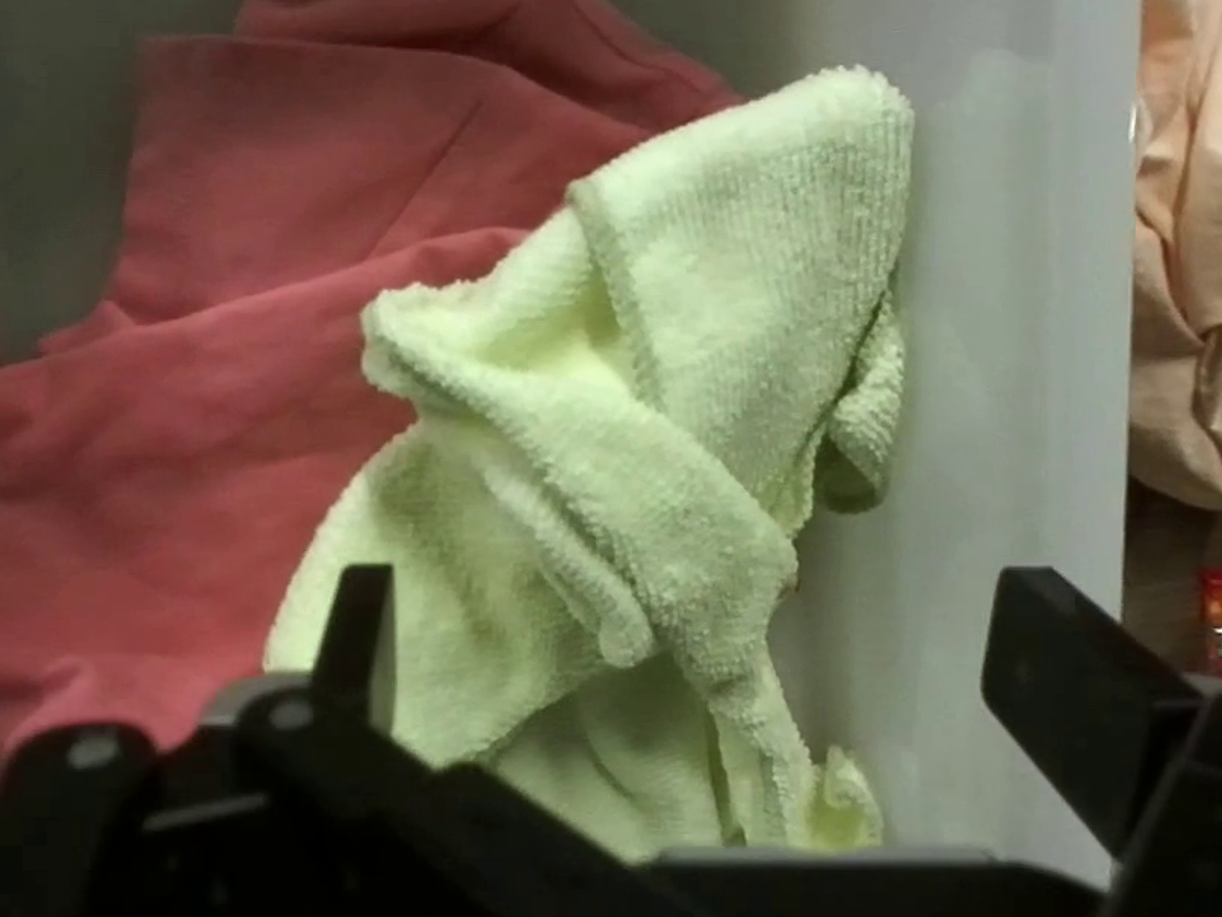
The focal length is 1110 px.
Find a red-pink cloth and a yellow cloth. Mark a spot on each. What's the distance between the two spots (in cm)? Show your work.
Red-pink cloth: at (120, 507), depth ≈ 26.1 cm
Yellow cloth: at (678, 416), depth ≈ 21.3 cm
Difference in the image plane ≈ 12.5 cm
Depth difference = 26.1 − 21.3 = 4.8 cm
Total distance = √(difference in the image plane² + depth difference²) = √(12.5² + 4.8²) = 13.4 cm
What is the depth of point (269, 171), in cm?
25.3
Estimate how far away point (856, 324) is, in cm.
23.2
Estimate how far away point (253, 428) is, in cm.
26.2
